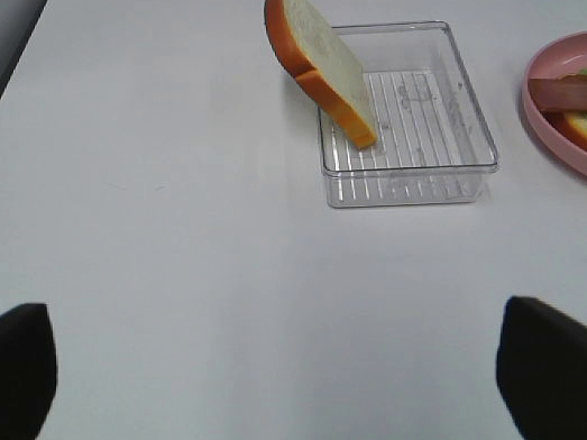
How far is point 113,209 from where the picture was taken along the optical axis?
45.8 centimetres

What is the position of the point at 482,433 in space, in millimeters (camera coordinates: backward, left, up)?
(-347, -113, -128)

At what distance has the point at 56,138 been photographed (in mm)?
510

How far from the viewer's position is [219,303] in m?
0.403

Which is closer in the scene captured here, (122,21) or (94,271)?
(94,271)

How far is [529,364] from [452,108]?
0.432 metres

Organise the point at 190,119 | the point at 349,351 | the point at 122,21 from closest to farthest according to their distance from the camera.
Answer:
the point at 349,351 → the point at 190,119 → the point at 122,21

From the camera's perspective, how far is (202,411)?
0.356m

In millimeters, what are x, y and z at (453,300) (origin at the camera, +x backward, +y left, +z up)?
(-403, -114, -57)

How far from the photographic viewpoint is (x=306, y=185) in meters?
0.472

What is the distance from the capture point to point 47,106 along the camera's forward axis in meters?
0.539

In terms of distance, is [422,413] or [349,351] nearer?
[422,413]

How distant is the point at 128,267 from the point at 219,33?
313 millimetres

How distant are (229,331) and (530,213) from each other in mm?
255

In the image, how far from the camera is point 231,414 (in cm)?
35.4

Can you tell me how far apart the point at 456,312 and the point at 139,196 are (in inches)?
10.52

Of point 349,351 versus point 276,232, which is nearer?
point 349,351

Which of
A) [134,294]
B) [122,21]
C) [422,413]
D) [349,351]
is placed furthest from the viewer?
[122,21]

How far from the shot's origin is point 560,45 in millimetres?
543

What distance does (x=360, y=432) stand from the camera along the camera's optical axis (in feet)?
1.138

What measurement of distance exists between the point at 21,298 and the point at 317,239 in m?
0.224

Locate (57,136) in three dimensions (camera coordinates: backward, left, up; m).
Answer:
(-0.512, 0.221, 0.078)

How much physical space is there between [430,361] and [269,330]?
109 millimetres
